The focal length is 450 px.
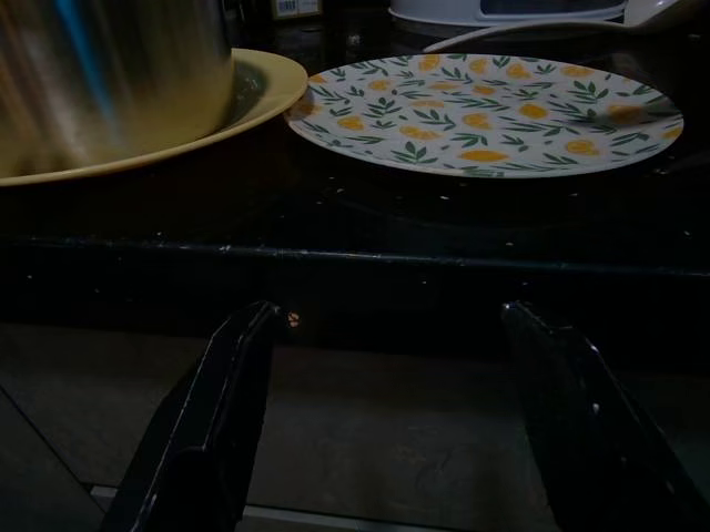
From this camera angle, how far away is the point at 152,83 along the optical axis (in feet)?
0.634

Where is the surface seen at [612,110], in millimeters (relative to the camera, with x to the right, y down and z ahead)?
(140, -84, 247)

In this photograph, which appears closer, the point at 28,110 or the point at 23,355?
the point at 28,110

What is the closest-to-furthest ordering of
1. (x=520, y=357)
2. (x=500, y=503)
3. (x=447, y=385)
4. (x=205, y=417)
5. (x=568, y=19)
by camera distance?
(x=205, y=417)
(x=520, y=357)
(x=447, y=385)
(x=500, y=503)
(x=568, y=19)

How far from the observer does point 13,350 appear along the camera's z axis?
0.230 meters

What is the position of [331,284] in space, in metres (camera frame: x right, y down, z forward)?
(-0.010, 0.008, 0.165)

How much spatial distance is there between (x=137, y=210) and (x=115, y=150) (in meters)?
0.036

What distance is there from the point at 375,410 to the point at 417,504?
0.095 m

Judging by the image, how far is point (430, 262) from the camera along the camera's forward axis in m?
0.154

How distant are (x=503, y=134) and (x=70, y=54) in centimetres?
19.8

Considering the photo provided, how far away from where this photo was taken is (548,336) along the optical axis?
0.279 ft

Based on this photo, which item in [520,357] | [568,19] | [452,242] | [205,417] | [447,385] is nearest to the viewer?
[205,417]

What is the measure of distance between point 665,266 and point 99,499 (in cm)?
38.9

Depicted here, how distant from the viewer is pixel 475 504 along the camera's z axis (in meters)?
0.264

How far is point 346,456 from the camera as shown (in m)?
0.250

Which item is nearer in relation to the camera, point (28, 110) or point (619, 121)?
point (28, 110)

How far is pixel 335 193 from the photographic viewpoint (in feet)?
0.633

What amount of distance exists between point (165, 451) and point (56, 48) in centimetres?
17.4

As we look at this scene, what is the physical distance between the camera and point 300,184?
199 millimetres

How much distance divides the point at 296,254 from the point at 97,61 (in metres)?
0.114

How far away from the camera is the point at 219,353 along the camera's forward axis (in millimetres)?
79

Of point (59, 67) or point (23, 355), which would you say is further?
point (23, 355)

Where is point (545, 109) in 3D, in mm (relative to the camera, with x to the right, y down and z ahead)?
(109, -90, 262)
